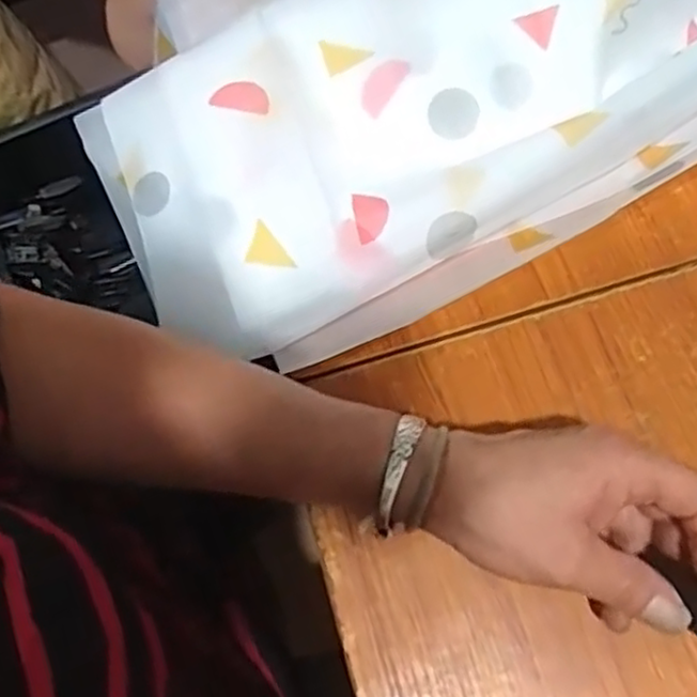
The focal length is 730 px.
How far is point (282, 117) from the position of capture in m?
0.429

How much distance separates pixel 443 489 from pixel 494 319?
13.5cm

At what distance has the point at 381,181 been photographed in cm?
42.3

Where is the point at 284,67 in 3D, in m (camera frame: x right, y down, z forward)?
(-0.038, -0.171, 0.434)

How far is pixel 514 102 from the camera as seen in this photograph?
431mm

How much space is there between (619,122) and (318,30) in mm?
188

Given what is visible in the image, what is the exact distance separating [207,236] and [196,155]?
0.172 feet

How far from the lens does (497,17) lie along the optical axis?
413 millimetres

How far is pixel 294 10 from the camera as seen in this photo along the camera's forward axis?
0.438 m

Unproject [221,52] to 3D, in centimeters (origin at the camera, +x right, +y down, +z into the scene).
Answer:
(-7.8, -18.4, 44.6)

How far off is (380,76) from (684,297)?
0.221 m

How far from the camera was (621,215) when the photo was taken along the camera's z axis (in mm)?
419

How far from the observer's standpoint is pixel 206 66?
1.475 feet

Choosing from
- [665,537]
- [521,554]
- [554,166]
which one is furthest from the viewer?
[554,166]

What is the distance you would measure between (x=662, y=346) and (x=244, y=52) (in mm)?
302

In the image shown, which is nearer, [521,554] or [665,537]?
[521,554]

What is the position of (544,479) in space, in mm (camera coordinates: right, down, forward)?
(81, 54, 300)

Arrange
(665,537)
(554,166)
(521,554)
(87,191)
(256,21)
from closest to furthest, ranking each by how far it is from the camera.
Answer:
(521,554) < (665,537) < (554,166) < (256,21) < (87,191)

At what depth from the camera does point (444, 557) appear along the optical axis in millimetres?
376

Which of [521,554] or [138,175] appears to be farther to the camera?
[138,175]

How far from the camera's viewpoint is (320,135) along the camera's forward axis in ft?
1.388

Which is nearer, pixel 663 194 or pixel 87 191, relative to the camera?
pixel 663 194

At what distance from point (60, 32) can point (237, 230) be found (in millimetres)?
951
